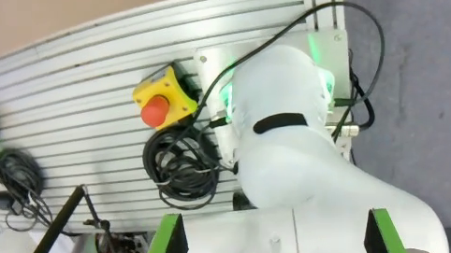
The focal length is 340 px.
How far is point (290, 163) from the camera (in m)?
0.318
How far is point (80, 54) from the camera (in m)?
0.511
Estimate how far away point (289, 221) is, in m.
0.261
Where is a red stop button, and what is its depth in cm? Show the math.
Location: (153, 113)
Edges: (147, 102), (164, 120)
Span in the image = √((164 - 147)² + (120 - 102)²) = 25 px
Physical span ≈ 3.6 cm
Depth = focal length × physical span / span in the image = 340 × 3.6 / 25 = 49.0 cm
